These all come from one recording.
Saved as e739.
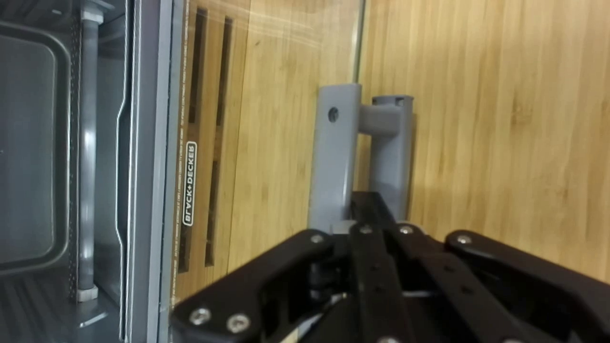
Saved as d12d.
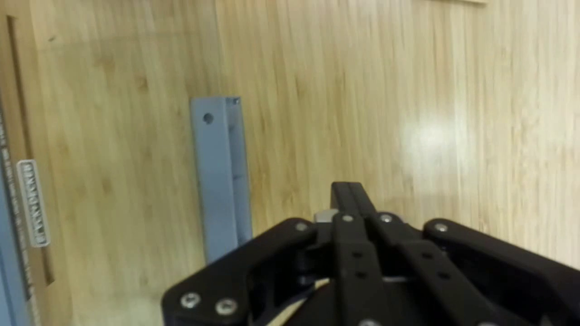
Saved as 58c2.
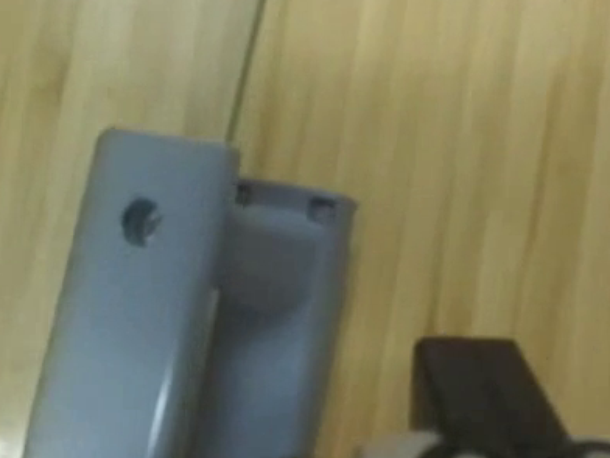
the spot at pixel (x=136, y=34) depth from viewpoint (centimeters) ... 25
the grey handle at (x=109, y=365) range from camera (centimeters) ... 17
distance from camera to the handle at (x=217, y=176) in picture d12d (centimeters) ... 23
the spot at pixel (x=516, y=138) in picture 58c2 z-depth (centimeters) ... 21
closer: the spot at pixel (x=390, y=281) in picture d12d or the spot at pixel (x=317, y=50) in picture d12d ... spot at pixel (x=390, y=281) in picture d12d
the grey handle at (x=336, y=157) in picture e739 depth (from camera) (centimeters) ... 16
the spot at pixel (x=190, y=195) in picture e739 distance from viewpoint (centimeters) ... 29
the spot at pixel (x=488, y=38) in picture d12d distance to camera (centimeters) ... 25
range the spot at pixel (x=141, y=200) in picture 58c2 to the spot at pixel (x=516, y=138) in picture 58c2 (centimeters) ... 8
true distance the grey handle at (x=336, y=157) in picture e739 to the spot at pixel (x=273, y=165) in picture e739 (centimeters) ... 13
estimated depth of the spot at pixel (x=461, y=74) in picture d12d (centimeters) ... 26
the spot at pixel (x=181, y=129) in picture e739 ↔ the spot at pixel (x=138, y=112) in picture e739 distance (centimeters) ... 3
